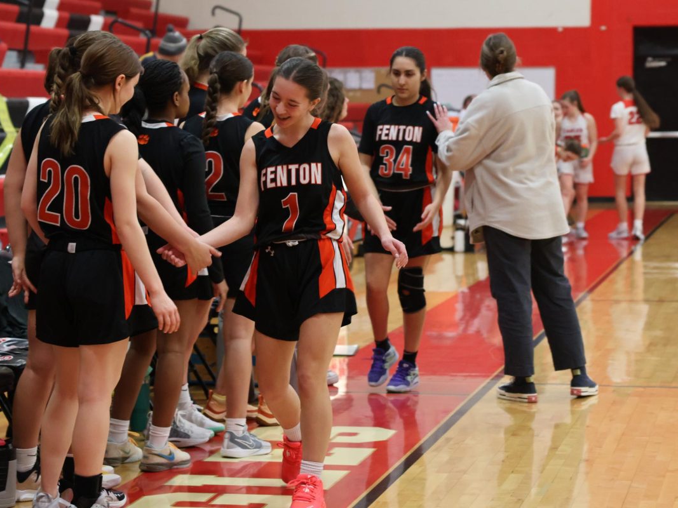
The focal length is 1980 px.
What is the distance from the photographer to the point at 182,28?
29.2 m

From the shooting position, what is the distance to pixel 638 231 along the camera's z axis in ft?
66.6

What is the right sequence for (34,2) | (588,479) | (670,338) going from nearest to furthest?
(588,479), (670,338), (34,2)

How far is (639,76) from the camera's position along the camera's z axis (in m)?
27.9

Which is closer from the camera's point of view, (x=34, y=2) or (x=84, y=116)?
(x=84, y=116)

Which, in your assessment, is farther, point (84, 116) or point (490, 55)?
point (490, 55)

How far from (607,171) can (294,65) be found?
71.1ft

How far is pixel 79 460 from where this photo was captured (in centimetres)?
605

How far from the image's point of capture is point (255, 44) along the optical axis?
29.9 metres

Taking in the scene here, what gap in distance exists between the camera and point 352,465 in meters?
7.57

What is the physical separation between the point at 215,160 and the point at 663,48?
66.8 ft

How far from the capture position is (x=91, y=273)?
5912 millimetres

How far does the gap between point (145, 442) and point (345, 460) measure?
108 cm

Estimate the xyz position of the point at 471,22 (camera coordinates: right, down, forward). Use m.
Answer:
(1.90, -3.31, 28.28)

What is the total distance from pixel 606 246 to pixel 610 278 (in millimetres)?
3717

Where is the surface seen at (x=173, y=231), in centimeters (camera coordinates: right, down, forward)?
(-53, -7, 637)

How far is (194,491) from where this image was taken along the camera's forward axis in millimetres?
7118

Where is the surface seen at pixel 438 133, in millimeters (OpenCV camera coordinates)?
(474, -576, 9472)

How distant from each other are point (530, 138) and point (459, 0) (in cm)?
1945

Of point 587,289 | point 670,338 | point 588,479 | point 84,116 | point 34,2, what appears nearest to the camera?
point 84,116

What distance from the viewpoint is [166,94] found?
7309 mm

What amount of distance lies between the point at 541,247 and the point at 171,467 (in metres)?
2.55
